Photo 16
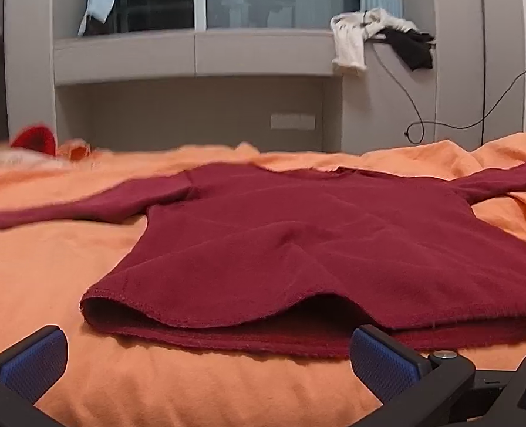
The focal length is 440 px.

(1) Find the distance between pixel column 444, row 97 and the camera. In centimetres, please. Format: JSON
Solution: {"estimate_cm": 194.4}
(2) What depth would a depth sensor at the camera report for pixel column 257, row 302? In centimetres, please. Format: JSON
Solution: {"estimate_cm": 27.6}
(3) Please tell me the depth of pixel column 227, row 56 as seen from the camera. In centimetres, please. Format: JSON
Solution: {"estimate_cm": 189.9}
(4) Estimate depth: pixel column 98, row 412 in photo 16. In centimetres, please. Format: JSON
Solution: {"estimate_cm": 20.8}
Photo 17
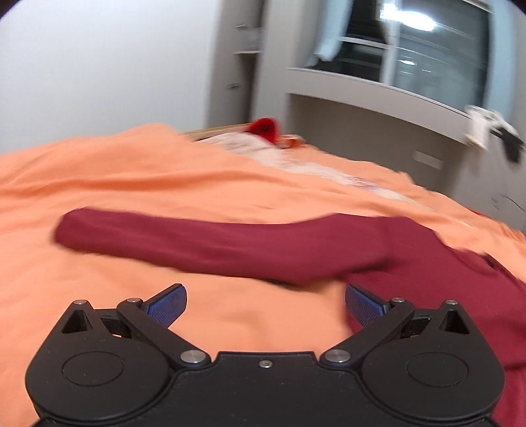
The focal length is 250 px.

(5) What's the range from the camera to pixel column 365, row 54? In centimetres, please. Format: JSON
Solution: {"estimate_cm": 179.0}
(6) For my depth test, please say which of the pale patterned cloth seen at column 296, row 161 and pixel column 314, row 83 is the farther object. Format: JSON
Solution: {"estimate": "pixel column 314, row 83"}
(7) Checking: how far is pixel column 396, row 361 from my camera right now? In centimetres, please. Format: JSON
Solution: {"estimate_cm": 5.5}
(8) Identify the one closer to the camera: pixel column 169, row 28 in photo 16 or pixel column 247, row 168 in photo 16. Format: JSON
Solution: {"estimate": "pixel column 247, row 168 in photo 16"}
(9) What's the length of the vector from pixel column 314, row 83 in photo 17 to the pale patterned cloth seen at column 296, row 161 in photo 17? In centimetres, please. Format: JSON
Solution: {"estimate_cm": 105.8}
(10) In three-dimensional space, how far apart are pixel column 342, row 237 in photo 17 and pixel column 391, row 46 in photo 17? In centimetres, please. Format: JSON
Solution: {"estimate_cm": 230.8}
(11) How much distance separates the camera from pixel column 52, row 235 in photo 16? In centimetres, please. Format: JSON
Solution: {"estimate_cm": 40.8}
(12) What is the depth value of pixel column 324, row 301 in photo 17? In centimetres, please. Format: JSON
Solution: {"estimate_cm": 26.0}
